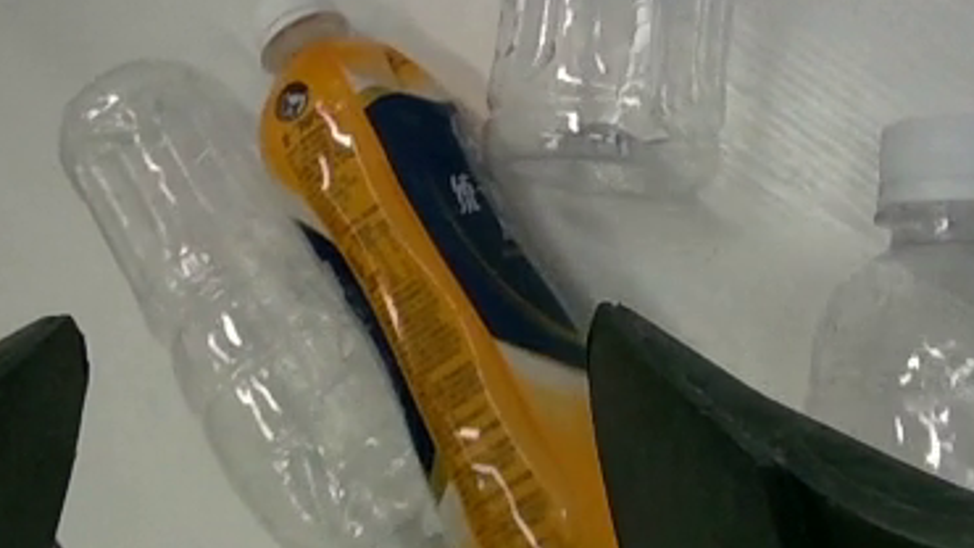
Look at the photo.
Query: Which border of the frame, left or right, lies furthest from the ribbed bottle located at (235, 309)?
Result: Right
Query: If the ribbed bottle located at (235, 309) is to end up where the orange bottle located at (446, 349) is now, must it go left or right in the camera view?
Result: Right
